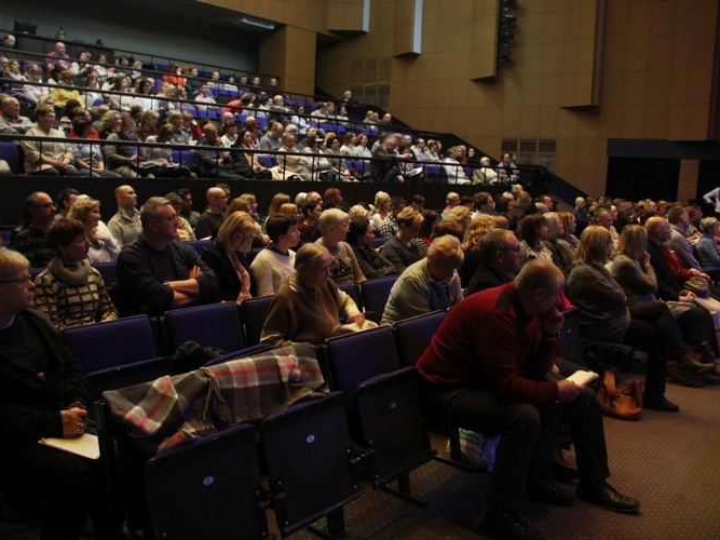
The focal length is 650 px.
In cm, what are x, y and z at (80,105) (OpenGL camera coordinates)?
(-325, 191, -753)

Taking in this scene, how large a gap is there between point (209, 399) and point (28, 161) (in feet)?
15.4

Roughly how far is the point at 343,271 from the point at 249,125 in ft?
16.1

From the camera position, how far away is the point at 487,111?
1603 centimetres

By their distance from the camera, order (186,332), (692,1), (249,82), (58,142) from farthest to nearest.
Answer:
(249,82), (692,1), (58,142), (186,332)

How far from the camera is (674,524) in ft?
9.13

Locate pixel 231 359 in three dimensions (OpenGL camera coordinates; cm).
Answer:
(-49, -34, -248)

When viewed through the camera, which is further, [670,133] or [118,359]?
[670,133]

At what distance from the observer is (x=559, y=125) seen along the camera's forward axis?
14.9 m

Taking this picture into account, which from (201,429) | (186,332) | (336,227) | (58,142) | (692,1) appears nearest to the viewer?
(201,429)

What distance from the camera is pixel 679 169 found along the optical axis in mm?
13573

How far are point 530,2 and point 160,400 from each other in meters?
15.3

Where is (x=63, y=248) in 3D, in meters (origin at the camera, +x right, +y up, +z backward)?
(-1.43, 0.10, -3.11)

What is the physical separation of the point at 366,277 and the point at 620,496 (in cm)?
239

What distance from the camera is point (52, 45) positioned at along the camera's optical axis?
1359cm

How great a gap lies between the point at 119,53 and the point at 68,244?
14.0 m

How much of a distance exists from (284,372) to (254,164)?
596 centimetres

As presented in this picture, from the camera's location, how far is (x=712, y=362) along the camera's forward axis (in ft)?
15.9

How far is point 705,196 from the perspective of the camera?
12273mm

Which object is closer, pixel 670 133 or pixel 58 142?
pixel 58 142

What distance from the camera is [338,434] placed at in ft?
8.19

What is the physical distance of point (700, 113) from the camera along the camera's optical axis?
1306 centimetres

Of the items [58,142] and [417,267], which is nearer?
[417,267]
